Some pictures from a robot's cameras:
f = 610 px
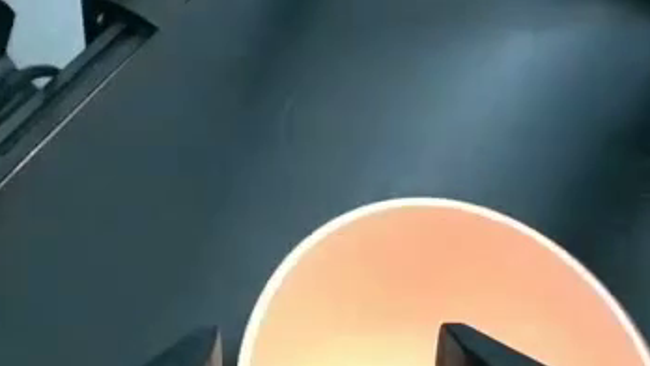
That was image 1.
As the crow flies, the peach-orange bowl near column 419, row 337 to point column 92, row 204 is 6.0 inches.
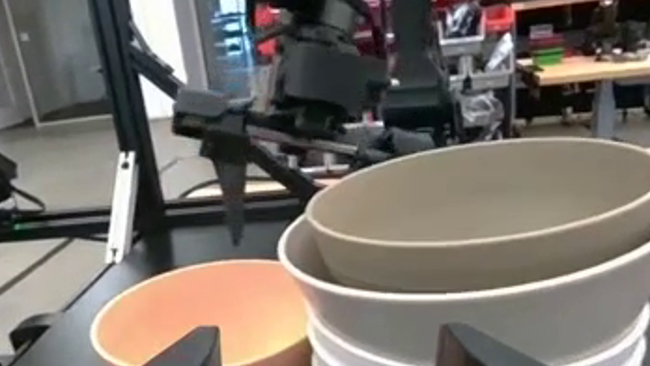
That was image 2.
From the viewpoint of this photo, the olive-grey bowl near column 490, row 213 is 12.1 inches away.
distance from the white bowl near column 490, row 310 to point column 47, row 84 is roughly 178.5 inches
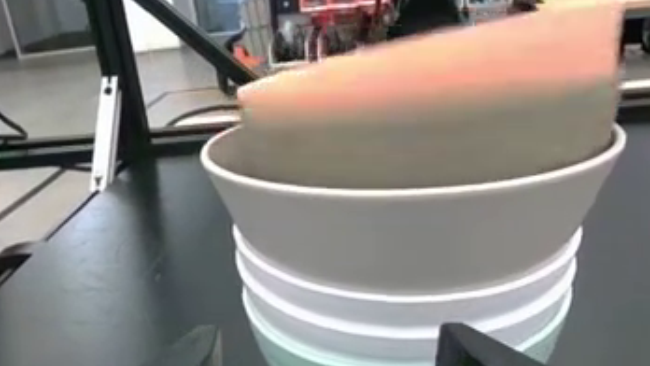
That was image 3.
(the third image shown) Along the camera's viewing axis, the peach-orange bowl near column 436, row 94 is 8.1 inches out.
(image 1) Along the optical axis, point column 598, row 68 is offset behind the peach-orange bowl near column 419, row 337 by 7.5 inches.
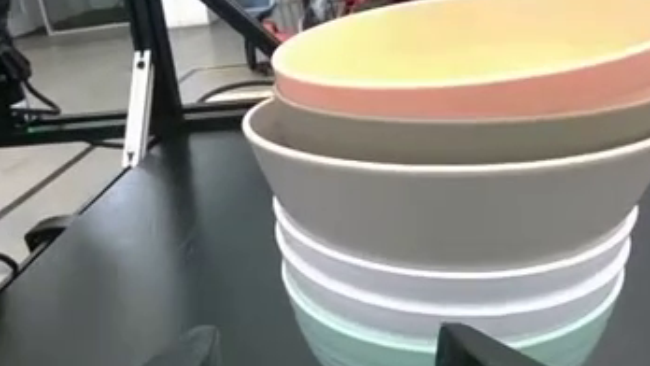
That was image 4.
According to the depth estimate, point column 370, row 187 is 7.8 inches from the camera.
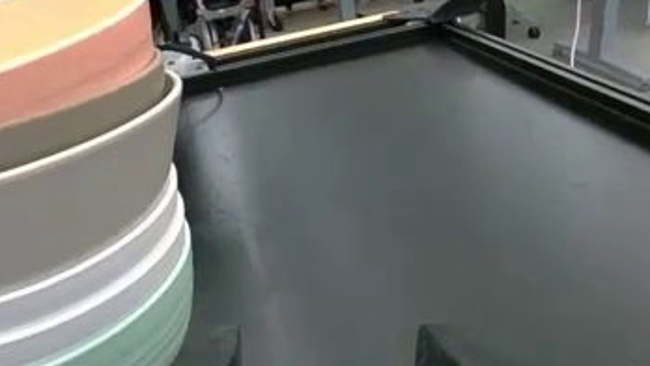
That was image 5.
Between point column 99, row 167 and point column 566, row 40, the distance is 90.4 inches.
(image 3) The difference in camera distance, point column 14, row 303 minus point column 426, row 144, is 8.7 inches.
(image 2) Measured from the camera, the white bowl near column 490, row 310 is 7.9 inches away.
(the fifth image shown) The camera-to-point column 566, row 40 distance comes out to 87.7 inches.
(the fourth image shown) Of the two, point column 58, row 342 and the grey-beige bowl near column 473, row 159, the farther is point column 58, row 342.
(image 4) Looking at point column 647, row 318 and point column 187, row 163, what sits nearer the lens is point column 647, row 318.
